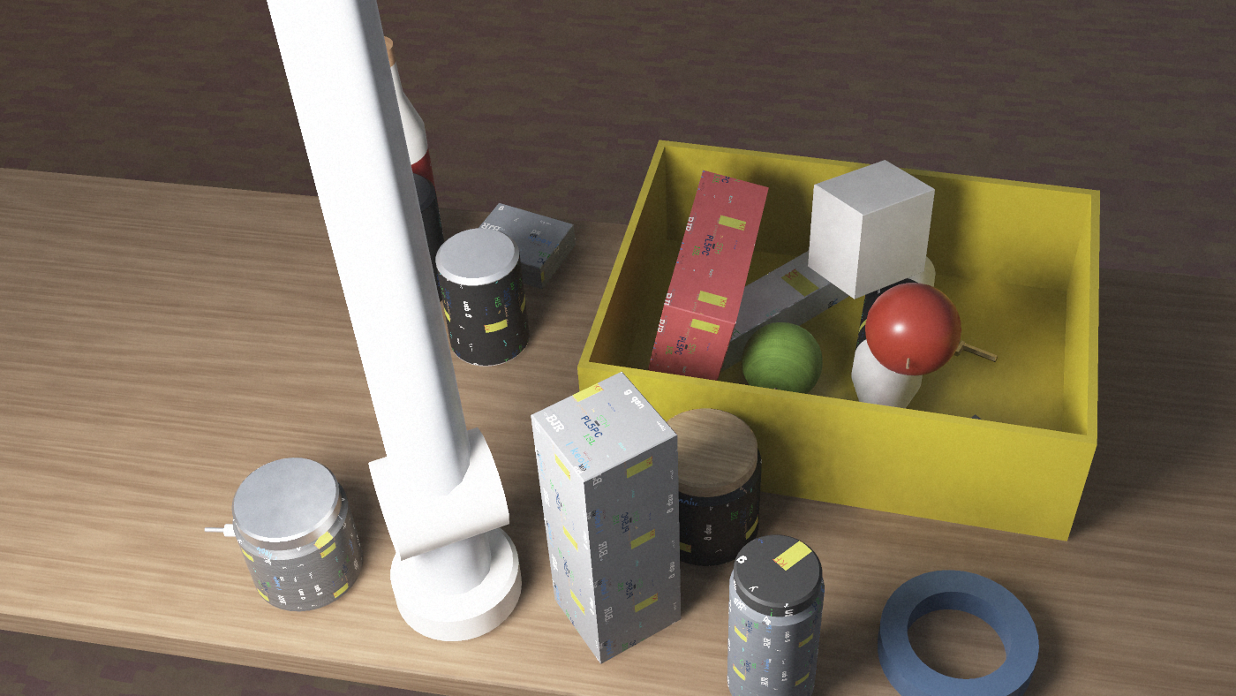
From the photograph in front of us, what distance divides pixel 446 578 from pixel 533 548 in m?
0.107

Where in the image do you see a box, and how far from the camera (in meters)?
[709, 277], 1.171 meters

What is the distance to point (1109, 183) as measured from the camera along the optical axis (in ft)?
8.951

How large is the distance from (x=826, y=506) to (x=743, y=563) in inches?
9.11

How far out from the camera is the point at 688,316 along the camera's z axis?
1.151 meters

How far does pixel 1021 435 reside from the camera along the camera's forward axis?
1060 mm

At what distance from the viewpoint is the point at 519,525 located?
3.832 ft

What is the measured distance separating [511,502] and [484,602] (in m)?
0.129

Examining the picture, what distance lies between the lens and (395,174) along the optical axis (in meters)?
0.842

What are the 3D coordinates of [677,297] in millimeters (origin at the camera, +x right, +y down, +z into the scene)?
(49, -42, 1153)

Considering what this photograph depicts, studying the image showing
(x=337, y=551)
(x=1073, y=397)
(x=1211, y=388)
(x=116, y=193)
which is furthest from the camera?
(x=116, y=193)

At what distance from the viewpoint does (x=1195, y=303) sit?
1315 millimetres

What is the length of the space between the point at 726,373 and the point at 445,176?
1.660m

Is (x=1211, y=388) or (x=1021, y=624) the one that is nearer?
(x=1021, y=624)

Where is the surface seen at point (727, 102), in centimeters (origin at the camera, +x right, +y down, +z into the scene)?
(22.9, -51.7, 296.4)

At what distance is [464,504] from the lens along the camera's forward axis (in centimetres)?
100.5

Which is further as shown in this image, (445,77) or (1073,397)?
(445,77)

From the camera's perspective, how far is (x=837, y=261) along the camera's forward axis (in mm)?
1234
